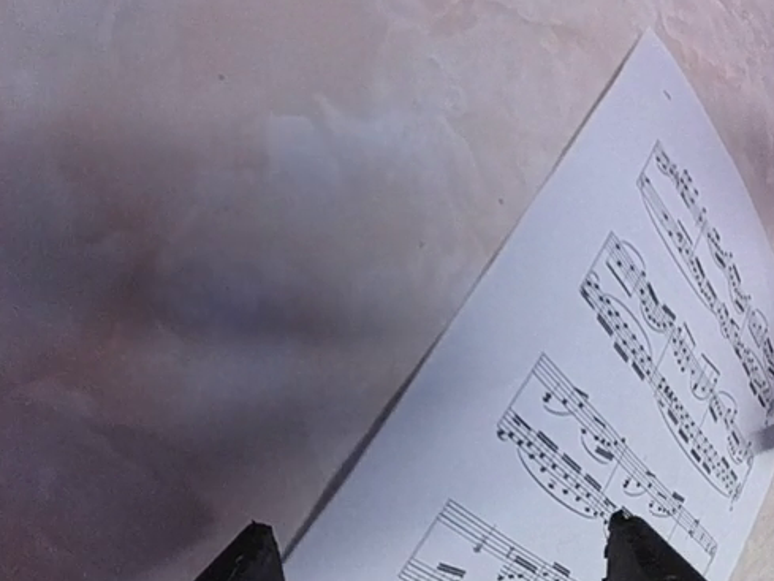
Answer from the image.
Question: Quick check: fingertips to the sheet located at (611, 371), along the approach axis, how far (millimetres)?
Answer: 74 mm.

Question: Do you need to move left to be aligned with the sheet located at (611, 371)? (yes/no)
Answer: No.

